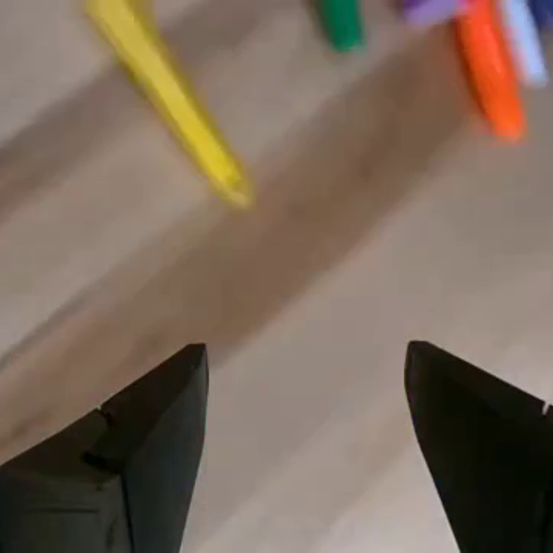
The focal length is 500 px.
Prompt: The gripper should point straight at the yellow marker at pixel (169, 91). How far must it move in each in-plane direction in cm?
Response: 3.6 to the left, 5.5 up

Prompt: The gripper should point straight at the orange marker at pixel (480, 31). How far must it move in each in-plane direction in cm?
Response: 5.7 to the right, 7.3 up

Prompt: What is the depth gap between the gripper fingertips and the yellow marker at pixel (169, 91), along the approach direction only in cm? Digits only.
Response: 4.7

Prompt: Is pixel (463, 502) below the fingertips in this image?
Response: yes

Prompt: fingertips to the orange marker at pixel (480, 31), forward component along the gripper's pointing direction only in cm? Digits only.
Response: 7.8

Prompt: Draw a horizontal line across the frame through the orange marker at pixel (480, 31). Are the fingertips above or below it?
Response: below

